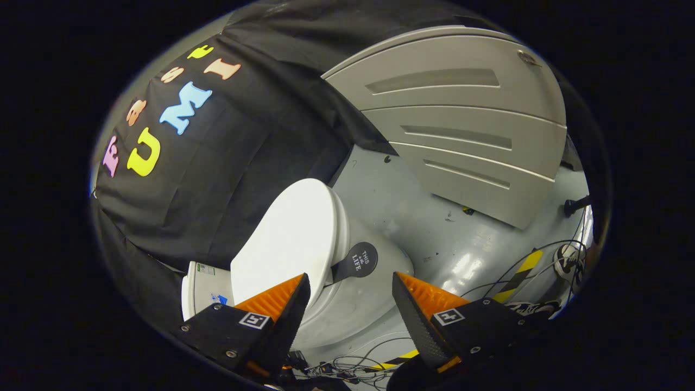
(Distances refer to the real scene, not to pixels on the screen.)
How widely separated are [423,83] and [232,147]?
0.99 m

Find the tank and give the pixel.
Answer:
(202, 284)

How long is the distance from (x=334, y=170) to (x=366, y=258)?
1009 millimetres

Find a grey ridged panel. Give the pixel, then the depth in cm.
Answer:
(455, 125), 20.1 cm

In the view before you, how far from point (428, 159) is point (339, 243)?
0.933 ft

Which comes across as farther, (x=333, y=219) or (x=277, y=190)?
(x=277, y=190)

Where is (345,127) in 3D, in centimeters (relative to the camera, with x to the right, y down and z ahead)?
(-4.7, -55.8, 105.0)

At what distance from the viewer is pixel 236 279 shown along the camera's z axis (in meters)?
0.36

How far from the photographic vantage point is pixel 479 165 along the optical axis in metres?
0.25

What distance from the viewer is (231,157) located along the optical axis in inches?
31.04

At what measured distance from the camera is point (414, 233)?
589 millimetres

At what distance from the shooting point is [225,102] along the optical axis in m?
0.66

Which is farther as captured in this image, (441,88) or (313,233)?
(313,233)

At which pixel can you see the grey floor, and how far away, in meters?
[435, 234], 0.532 meters

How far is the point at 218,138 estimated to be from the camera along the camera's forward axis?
0.72 m

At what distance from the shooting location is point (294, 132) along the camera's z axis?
3.080 ft

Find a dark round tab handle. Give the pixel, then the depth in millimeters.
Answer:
[357, 262], 185 millimeters

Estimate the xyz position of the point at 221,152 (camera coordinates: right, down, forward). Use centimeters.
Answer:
(-72.7, -32.3, 75.3)

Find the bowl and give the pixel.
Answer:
(358, 309)

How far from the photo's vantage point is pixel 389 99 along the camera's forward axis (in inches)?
9.22

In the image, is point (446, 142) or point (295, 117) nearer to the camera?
point (446, 142)

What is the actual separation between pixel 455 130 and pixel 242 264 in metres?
0.57
